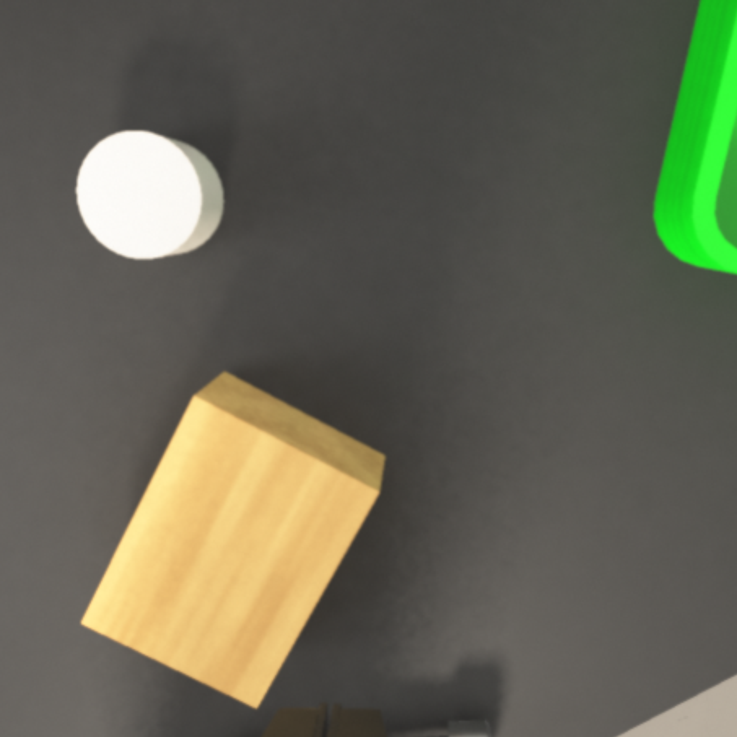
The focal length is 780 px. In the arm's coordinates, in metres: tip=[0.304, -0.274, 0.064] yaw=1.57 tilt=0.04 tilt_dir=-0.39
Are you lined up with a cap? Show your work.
Cap: pixel (148, 196)
Where the gripper would land: (355, 593)
Error right in the image ~ -0.030 m
Error up in the image ~ 0.072 m
Image right, in the arm's axes = (cos(yaw), sin(yaw)) = (cos(1.57), sin(1.57)) = (0.001, 1.000)
Image up, in the arm's axes = (-sin(yaw), cos(yaw)) = (-1.000, 0.001)
Move = error right * image right + error up * image up = -0.030 * (0.001, 1.000) + 0.072 * (-1.000, 0.001) = (-0.072, -0.030) m
Goal = tip + move = (0.304, -0.274) + (-0.072, -0.030) = (0.232, -0.304) m
Length of the move = sqrt((-0.072)**2 + (-0.030)**2) = 0.078 m
Lined up (within 0.02 m)? 0.078 >= 0.02, so no
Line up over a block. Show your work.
Block: pixel (236, 539)
Where the gripper would land: (355, 593)
Error right in the image ~ -0.018 m
Error up in the image ~ 0.019 m
Image right, in the arm's axes = (cos(yaw), sin(yaw)) = (cos(1.57), sin(1.57)) = (0.001, 1.000)
Image up, in the arm's axes = (-sin(yaw), cos(yaw)) = (-1.000, 0.001)
Move = error right * image right + error up * image up = -0.018 * (0.001, 1.000) + 0.019 * (-1.000, 0.001) = (-0.019, -0.018) m
Goal = tip + move = (0.304, -0.274) + (-0.019, -0.018) = (0.285, -0.292) m
Length of the move = sqrt((-0.019)**2 + (-0.018)**2) = 0.026 m
Lined up to begin with (within 0.02 m)? 0.026 >= 0.02, so no
